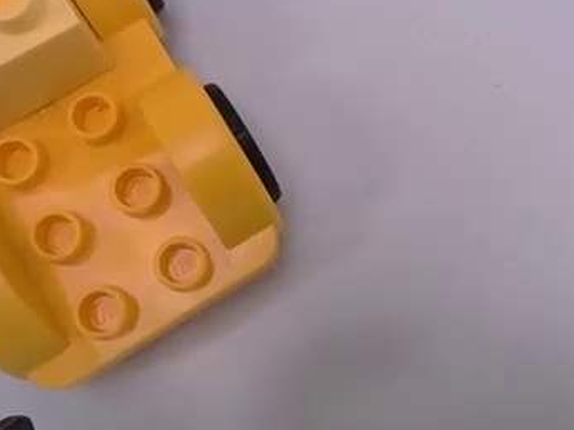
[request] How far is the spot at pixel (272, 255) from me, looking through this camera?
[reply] Around 12.3 cm.
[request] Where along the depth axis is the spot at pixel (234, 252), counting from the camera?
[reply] Around 12.0 cm.
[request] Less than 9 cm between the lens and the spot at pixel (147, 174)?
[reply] Nope.
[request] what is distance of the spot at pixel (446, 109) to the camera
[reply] Around 14.3 cm.
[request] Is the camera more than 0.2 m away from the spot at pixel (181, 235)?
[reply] Nope.
